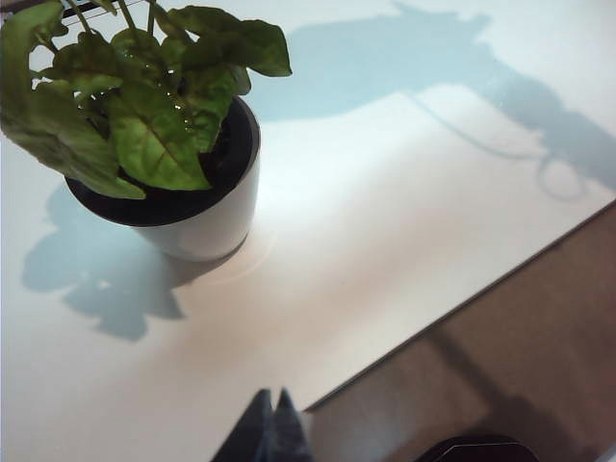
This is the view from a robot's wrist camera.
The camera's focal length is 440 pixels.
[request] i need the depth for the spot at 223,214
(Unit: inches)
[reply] 12.8 inches
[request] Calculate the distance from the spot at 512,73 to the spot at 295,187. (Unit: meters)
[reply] 0.323 meters
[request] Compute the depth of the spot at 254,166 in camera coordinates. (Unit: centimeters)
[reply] 32.6 centimeters
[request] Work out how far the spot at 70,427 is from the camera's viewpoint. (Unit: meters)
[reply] 0.349 meters
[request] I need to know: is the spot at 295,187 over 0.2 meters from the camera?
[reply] yes
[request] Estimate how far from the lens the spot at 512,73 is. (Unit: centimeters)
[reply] 55.5 centimeters
